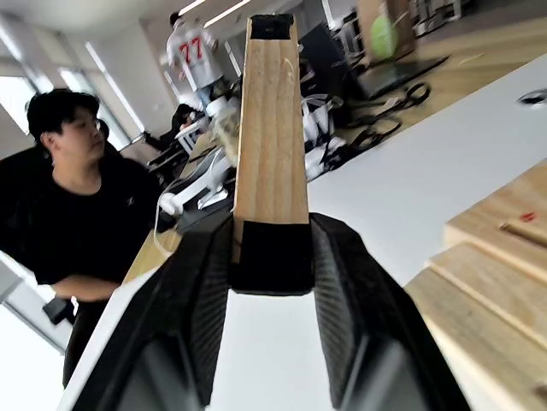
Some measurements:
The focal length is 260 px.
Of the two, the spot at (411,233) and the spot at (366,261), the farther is the spot at (411,233).
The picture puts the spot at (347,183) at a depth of 17 in.
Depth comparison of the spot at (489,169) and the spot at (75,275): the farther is the spot at (75,275).
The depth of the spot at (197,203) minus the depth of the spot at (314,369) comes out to 17 in.
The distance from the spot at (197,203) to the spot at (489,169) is 22 in.
